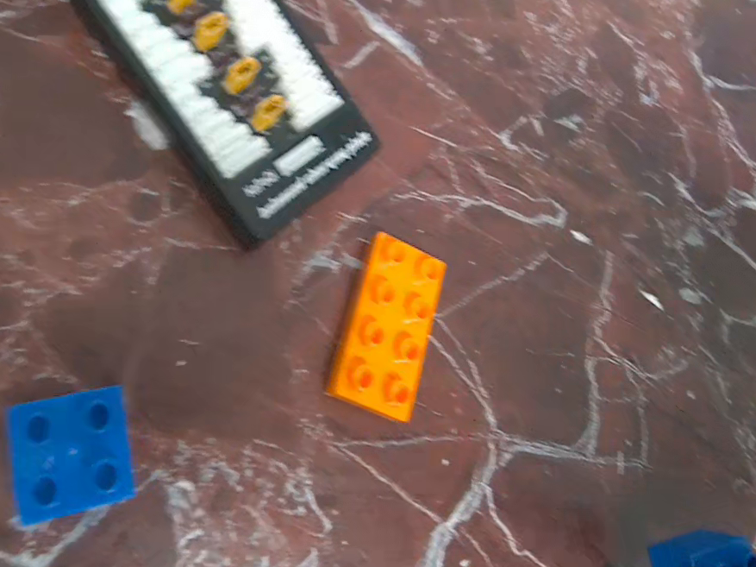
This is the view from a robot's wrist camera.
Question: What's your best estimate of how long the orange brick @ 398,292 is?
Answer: Approximately 0.063 m

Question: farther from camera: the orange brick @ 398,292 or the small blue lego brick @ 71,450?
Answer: The orange brick

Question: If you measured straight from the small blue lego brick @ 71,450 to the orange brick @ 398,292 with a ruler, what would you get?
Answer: Approximately 0.128 m

